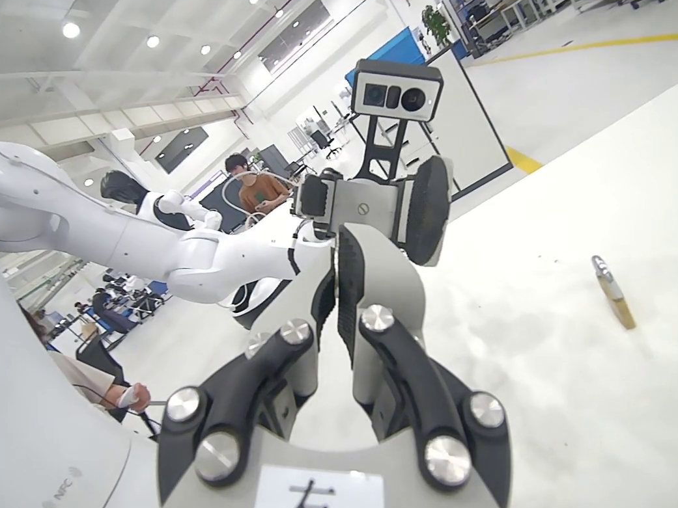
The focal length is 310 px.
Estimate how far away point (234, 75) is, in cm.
605.6
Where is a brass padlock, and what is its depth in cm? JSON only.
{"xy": [614, 299], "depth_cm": 24.8}
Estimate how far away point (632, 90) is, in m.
1.91
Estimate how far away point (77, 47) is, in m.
3.62
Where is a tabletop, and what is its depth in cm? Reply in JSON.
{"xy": [650, 178], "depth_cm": 34.3}
